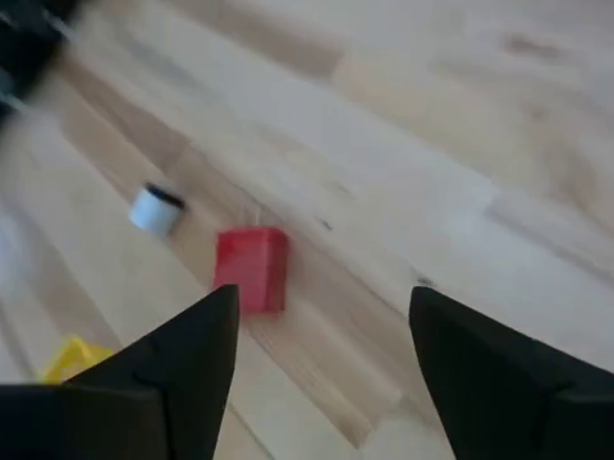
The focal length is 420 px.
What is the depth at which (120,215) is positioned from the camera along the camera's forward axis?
0.372 m

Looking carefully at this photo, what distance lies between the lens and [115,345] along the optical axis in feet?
1.103

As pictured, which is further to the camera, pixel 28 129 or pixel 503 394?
pixel 28 129

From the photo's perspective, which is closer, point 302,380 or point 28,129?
point 302,380

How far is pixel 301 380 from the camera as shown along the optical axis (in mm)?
264

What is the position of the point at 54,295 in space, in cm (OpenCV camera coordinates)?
(-24.3, 6.3, 38.4)

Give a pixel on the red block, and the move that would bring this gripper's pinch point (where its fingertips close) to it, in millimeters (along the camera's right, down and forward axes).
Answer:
[250, 267], offset (-43, 5, 157)

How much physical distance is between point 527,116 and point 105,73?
40.9cm

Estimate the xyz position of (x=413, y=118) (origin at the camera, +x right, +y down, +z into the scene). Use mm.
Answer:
(70, -74, 277)

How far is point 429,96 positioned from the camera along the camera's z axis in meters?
0.276

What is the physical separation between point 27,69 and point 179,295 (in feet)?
1.263

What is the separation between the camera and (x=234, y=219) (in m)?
0.318

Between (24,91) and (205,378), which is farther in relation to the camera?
(24,91)

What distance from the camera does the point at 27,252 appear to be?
41.9 cm

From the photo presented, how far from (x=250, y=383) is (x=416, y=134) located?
0.654ft

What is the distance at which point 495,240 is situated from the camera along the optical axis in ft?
0.782

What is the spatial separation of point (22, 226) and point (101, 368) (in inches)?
18.33

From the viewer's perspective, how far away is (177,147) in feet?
1.192
